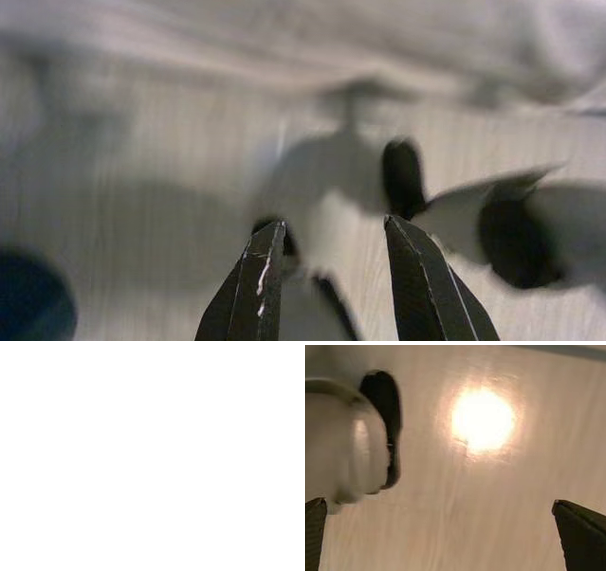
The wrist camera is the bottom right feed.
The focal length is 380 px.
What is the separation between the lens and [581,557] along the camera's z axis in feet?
0.308

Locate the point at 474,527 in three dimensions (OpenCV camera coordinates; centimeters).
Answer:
(3.2, 12.2, 66.3)

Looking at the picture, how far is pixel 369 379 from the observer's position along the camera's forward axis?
562 millimetres

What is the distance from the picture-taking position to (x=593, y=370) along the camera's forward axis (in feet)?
2.036

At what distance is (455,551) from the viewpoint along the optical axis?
673 millimetres

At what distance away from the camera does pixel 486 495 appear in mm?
651

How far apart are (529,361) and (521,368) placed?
0.017 metres

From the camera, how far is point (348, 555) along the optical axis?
67.3 centimetres

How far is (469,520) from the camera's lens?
66.3cm

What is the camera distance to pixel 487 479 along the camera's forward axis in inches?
25.38

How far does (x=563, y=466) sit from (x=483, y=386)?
0.187 metres

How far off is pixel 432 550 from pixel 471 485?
142 millimetres

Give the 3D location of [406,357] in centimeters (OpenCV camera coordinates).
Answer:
(-7.8, -15.8, 58.6)

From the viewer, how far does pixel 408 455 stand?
2.075ft

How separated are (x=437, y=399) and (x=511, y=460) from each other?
16.0cm

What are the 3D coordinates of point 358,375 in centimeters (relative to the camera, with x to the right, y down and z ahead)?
(-14.8, -12.6, 56.0)

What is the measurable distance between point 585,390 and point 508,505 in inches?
8.73

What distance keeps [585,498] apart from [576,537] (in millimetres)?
598
